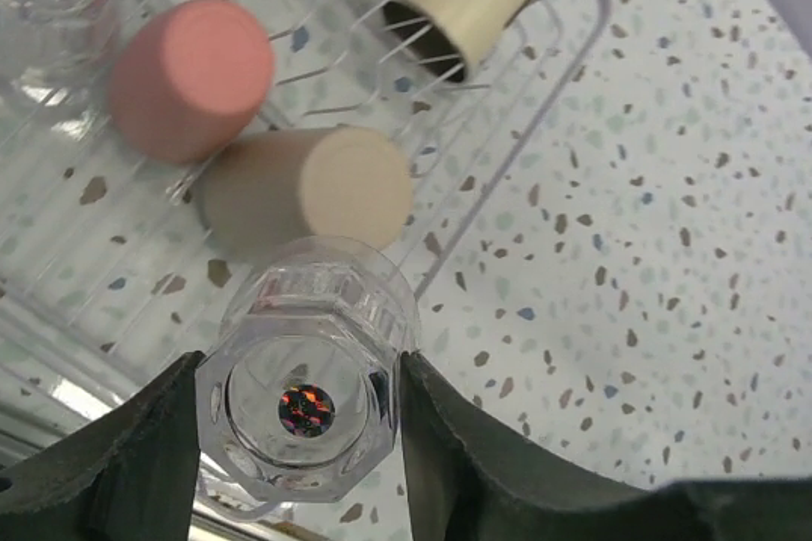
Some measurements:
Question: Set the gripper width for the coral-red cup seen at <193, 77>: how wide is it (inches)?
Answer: Roughly 2.5 in.

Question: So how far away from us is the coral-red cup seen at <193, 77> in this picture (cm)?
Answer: 25.8 cm or so.

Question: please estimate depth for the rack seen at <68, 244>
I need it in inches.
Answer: That's 14.0 in.

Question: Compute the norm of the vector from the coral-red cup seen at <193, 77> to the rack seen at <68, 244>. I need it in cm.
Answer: They're about 15.7 cm apart.

